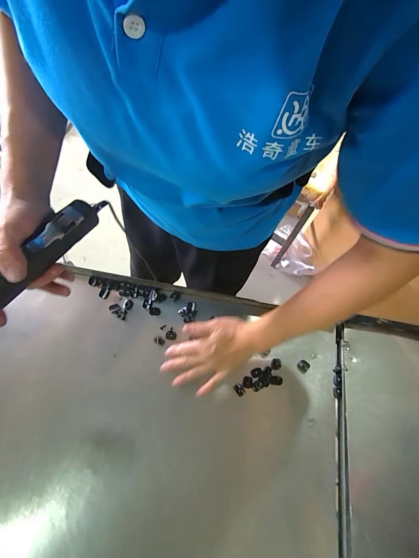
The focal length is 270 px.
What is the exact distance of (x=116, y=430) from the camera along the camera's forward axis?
435mm

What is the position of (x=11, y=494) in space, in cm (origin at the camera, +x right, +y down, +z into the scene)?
(-28.9, 31.6, 39.5)

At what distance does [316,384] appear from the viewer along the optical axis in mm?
471

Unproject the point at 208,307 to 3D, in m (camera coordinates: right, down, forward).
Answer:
(-0.003, 0.057, 0.533)

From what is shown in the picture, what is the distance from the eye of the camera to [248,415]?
459 millimetres

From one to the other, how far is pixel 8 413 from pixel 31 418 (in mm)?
38

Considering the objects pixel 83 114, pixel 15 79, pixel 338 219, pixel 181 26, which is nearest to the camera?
pixel 181 26

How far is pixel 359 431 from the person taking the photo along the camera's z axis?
0.437 metres

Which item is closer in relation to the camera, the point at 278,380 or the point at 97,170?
the point at 97,170

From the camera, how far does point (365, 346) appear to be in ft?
1.612

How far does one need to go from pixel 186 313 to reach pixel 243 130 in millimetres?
363

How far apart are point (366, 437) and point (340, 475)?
0.241ft

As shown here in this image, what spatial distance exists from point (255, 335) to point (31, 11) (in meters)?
0.397

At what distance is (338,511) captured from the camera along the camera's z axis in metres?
0.414

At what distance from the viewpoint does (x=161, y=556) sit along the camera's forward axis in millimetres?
376

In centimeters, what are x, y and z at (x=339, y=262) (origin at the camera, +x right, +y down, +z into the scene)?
(15.8, -2.0, 32.7)

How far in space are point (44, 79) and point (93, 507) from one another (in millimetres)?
526

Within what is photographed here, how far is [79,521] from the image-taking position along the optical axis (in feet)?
1.260

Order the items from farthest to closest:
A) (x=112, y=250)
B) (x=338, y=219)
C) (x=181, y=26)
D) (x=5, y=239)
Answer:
(x=112, y=250), (x=338, y=219), (x=5, y=239), (x=181, y=26)

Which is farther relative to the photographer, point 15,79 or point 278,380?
point 278,380

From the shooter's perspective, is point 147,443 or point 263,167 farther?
point 147,443

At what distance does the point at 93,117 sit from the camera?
0.226 m

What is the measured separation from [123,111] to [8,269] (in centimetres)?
18.0
